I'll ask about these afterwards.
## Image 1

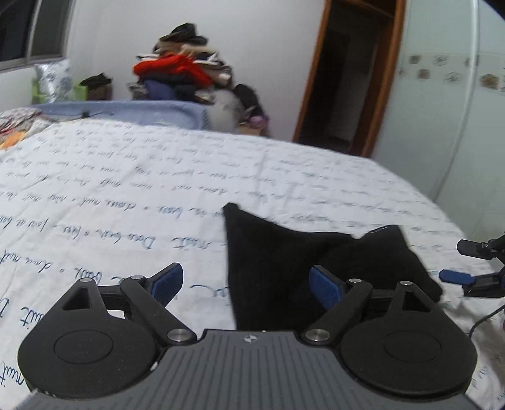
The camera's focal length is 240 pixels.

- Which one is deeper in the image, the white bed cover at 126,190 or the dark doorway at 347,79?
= dark doorway
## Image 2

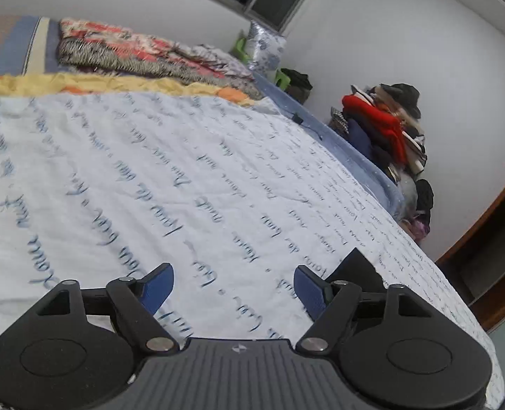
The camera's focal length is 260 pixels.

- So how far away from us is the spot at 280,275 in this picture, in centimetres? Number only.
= 30.9
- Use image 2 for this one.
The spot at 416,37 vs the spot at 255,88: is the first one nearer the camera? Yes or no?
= No
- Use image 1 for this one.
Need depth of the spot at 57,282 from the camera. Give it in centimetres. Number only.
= 17.8
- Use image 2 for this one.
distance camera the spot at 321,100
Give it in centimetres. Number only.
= 278.9
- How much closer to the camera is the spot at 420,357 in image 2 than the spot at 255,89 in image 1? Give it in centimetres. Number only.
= 232.2
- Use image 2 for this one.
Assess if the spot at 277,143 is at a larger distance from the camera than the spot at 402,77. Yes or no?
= No
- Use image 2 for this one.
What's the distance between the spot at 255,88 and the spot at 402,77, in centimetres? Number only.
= 209.4
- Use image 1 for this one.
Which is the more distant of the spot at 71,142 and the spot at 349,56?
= spot at 349,56
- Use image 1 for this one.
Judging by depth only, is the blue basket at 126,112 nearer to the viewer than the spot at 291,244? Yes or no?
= No
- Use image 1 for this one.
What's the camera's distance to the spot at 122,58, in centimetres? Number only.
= 208.4
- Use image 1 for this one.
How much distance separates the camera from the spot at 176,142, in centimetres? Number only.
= 57.9
